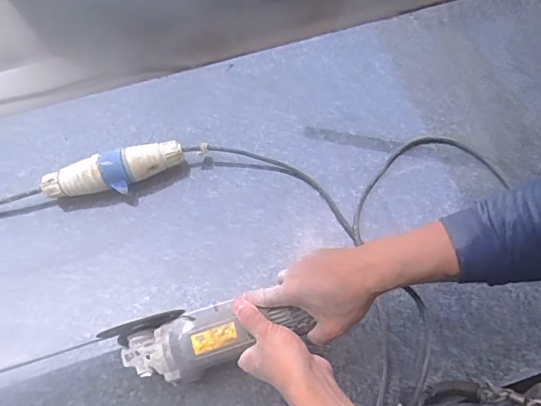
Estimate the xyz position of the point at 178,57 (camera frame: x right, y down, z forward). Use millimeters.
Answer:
(-200, -315, 1030)

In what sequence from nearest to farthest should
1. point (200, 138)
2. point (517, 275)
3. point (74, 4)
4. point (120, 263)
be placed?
point (517, 275) < point (120, 263) < point (200, 138) < point (74, 4)

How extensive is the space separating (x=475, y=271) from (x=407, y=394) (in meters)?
0.23

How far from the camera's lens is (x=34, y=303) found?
0.64 m

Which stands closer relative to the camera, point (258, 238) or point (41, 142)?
point (258, 238)

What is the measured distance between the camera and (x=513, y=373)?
0.58m

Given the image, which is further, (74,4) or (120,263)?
(74,4)

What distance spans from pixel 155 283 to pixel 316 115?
0.36 meters

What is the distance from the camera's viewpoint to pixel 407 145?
2.337ft

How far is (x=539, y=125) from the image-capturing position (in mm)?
725

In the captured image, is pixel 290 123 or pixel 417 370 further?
pixel 290 123

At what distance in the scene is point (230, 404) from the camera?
1.890 ft

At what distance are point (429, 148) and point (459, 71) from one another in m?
0.16

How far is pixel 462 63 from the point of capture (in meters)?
0.78

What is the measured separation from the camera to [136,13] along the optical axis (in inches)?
36.16

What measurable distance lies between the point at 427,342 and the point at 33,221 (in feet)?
1.94

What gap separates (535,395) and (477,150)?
365 millimetres

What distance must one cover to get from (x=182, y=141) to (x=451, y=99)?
1.433ft

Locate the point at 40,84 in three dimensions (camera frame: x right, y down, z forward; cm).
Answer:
(-51.6, -26.4, 106.5)

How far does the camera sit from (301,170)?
2.295ft

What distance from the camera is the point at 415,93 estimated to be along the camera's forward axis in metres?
0.75

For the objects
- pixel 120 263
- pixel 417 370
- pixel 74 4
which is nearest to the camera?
pixel 417 370

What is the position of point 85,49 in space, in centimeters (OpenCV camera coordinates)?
(-36.6, -30.2, 93.8)
